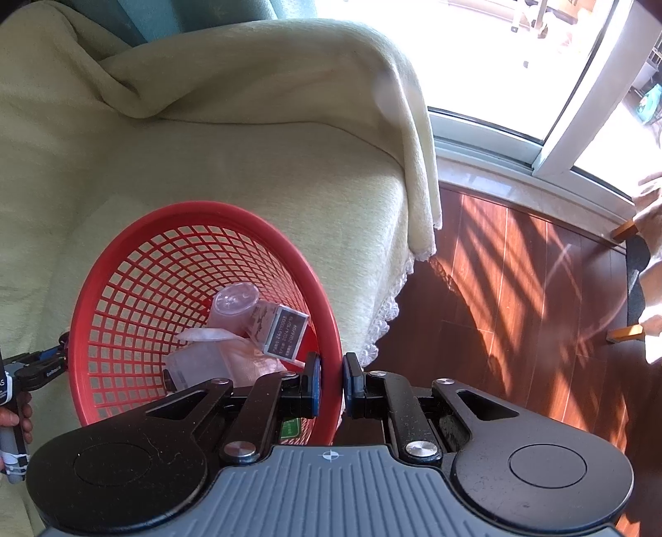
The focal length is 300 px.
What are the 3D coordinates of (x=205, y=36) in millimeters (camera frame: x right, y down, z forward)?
(-147, -330, 285)

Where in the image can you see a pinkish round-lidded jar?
(234, 308)

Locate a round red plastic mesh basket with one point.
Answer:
[137, 281]

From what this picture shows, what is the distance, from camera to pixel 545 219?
0.650 m

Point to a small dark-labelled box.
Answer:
[284, 333]

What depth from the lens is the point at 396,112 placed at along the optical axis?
0.315m

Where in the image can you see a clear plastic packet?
[207, 359]

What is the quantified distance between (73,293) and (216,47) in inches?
16.89

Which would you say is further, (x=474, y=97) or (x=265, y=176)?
(x=474, y=97)

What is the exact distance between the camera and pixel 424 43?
1.599 ft

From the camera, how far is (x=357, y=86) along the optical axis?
0.312 m

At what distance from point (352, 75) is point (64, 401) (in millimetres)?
621

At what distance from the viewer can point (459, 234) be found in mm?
683

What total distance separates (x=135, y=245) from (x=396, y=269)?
0.403m

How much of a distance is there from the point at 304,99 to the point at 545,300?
0.694 metres

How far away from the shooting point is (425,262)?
682 millimetres

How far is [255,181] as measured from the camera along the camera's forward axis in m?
0.379

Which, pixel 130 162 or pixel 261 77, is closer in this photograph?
pixel 261 77

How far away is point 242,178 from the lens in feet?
1.261

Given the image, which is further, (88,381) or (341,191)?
(341,191)

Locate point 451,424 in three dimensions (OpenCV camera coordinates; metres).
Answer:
(0.035, 0.036, 0.068)
